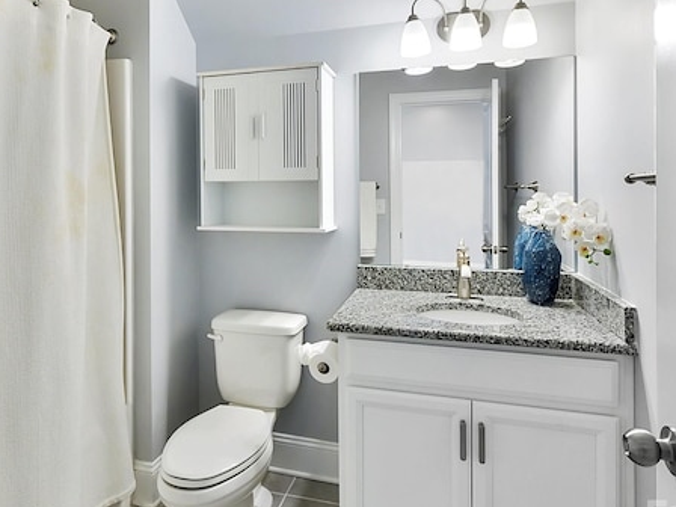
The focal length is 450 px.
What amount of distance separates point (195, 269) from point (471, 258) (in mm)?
1264

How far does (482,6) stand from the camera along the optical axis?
1.77 meters

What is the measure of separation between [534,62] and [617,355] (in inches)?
45.0

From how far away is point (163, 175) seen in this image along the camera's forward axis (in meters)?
1.87

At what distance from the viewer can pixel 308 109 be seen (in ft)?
5.99

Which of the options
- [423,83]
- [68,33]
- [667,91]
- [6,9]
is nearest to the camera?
[667,91]

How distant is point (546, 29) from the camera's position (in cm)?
175

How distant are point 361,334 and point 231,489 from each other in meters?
0.65

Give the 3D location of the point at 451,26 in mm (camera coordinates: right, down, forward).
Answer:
(453, -911, 1769)

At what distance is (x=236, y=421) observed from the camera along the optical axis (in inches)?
67.4

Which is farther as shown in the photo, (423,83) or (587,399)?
(423,83)

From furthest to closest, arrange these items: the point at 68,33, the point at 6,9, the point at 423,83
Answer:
1. the point at 423,83
2. the point at 68,33
3. the point at 6,9

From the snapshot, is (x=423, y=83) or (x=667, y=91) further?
(x=423, y=83)

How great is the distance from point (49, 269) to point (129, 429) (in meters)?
0.80

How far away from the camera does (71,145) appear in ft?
4.81

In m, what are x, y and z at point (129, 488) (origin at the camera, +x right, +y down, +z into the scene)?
(-0.79, 0.88, 1.73)

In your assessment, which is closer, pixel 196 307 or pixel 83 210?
pixel 83 210

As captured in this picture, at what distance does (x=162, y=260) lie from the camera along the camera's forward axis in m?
1.88

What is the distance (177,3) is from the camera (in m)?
1.90

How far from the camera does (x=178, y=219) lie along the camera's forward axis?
2001 millimetres

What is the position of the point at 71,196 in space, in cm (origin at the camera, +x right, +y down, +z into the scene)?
(-88, -19, 145)

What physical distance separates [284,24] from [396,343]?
1.45m

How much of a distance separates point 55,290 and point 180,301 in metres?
0.68
